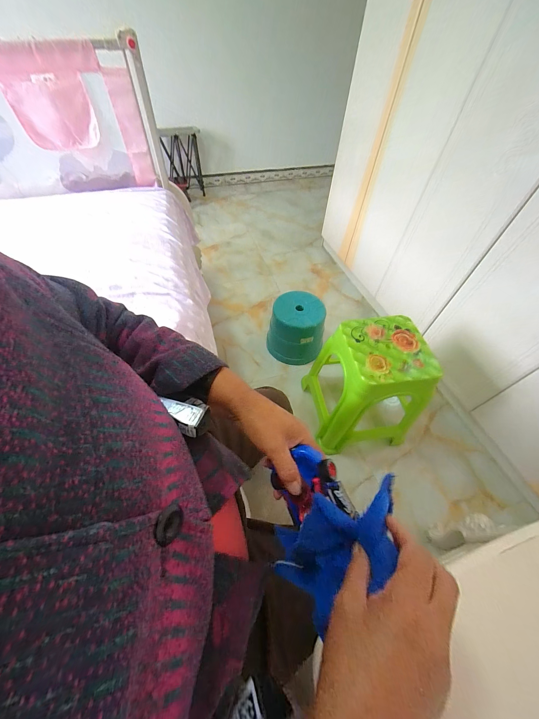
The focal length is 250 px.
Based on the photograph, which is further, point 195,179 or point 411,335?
point 195,179

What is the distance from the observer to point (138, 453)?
0.574 ft

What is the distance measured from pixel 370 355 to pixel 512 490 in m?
0.742

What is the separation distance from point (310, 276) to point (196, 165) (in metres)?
1.524

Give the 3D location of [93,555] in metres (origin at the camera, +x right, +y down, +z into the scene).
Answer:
(-0.084, 0.093, 0.121)

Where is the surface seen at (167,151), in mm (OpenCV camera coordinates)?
(-825, -1674, 2042)

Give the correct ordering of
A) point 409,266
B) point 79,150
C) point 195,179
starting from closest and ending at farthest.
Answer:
point 79,150
point 409,266
point 195,179

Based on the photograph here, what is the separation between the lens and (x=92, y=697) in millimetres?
105

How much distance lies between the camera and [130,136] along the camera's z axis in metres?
1.044

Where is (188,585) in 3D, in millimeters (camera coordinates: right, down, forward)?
(-54, 152, 170)

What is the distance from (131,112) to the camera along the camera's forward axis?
3.270 ft

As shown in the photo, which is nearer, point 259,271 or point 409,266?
point 409,266

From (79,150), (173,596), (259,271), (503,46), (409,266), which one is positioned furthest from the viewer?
(259,271)

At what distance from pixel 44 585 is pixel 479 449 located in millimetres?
1350

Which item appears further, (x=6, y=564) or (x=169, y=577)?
(x=169, y=577)

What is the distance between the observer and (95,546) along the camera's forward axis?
12.3 centimetres

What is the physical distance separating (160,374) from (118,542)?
17.3 centimetres

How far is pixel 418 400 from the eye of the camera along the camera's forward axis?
2.614ft

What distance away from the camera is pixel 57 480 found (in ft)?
0.420

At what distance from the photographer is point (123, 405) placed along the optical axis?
187mm

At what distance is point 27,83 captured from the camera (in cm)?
85.5

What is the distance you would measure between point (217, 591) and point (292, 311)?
3.411ft

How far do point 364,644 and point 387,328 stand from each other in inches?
32.31
